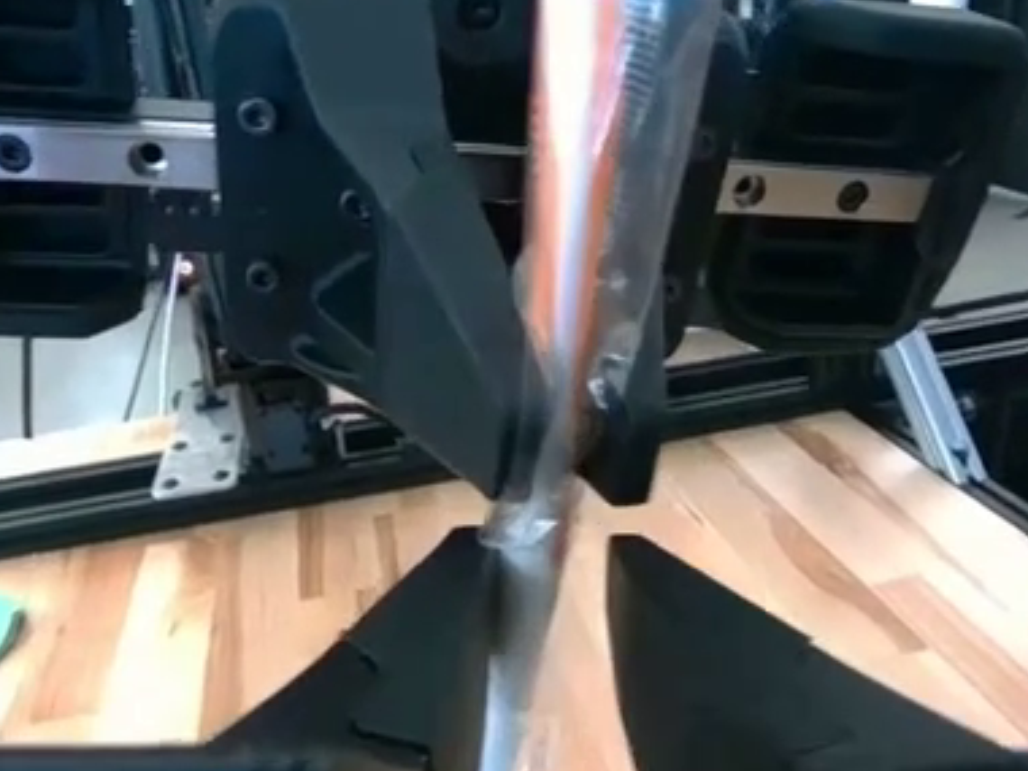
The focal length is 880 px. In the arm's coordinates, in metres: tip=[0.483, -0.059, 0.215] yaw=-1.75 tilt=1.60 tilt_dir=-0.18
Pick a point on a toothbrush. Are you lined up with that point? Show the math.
Toothbrush: pixel (585, 163)
Spot straight below the gripper: (551, 566)
Offset right in the picture ≈ 0.007 m
Offset up in the picture ≈ -0.006 m (as if seen from straight overhead; perspective puts the point's pixel above the landing spot)
Picture right, in the arm's axes = (cos(yaw), sin(yaw)) = (cos(-1.75), sin(-1.75)) = (-0.178, -0.984)
Picture up, in the arm's axes = (-sin(yaw), cos(yaw)) = (0.984, -0.178)
Move = offset right × picture right + offset up × picture up = 0.007 × (-0.178, -0.984) + (-0.006) × (0.984, -0.178) = (-0.007, -0.006) m
Target = tip + move = (0.483, -0.059) + (-0.007, -0.006) = (0.476, -0.065) m
Length of the move = √((-0.007)² + (-0.006)²) = 0.009 m
Lined up (within 0.02 m)? 0.009 < 0.02, so yes
